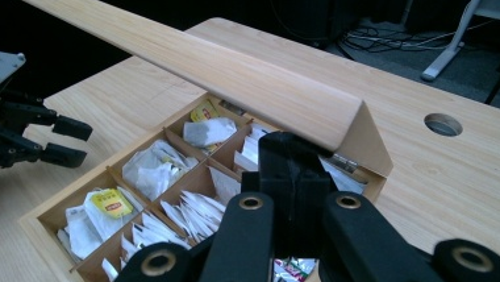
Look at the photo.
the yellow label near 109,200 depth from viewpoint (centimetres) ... 26.3
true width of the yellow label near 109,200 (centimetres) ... 2.3
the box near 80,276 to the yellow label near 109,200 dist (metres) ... 0.071
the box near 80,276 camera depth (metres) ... 0.207
